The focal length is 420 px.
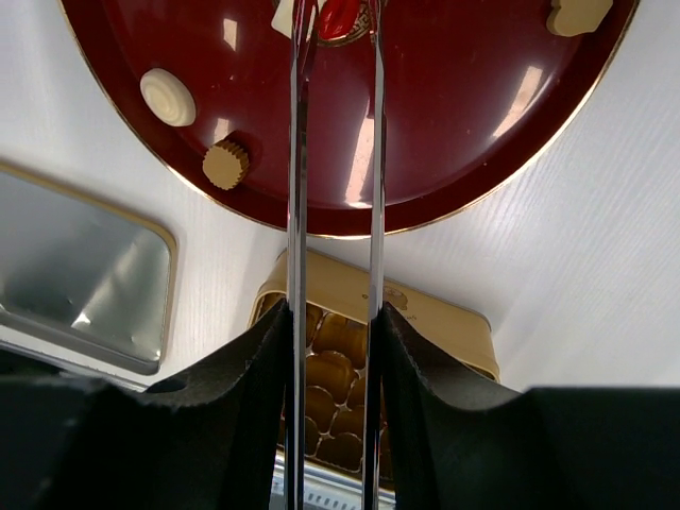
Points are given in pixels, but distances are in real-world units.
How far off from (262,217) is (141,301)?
173mm

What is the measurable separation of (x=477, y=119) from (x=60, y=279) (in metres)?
0.381

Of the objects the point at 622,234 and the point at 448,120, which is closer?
the point at 448,120

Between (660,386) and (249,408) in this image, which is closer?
(249,408)

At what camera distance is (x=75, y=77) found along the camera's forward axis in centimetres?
27.9

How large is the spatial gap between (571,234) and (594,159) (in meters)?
0.052

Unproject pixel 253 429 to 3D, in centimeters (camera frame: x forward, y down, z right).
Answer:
(7.5, 3.2, -1.6)

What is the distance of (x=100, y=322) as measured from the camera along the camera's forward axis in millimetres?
404

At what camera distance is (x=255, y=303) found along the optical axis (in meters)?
0.284

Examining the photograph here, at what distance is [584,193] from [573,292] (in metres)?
0.078

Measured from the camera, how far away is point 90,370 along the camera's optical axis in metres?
0.451

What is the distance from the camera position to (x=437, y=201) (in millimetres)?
267

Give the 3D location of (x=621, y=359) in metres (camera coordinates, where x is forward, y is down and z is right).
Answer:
(0.326, 0.083, 0.222)

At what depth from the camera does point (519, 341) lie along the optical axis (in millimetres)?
334

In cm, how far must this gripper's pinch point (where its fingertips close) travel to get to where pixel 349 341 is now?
17.1

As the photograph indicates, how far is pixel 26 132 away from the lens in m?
0.308

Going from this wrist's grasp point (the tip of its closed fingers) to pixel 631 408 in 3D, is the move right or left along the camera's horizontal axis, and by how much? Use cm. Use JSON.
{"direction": "right", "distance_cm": 2.6}

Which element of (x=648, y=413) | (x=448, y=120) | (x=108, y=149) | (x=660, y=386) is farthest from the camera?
(x=660, y=386)

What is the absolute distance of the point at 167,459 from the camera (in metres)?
0.047

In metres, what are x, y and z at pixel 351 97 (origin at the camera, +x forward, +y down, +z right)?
(0.254, -0.096, 0.006)

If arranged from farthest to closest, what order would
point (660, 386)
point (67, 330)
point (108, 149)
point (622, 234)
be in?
1. point (67, 330)
2. point (660, 386)
3. point (108, 149)
4. point (622, 234)

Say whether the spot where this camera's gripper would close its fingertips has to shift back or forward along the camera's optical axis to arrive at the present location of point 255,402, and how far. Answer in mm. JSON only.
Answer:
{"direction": "back", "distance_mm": 73}

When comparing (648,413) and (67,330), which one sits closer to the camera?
(648,413)

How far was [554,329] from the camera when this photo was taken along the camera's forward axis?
1.057ft

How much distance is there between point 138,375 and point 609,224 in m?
0.454

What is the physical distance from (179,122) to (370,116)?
12.5cm

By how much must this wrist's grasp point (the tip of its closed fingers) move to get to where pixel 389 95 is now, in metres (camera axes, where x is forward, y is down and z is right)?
(0.101, -0.114, 0.032)
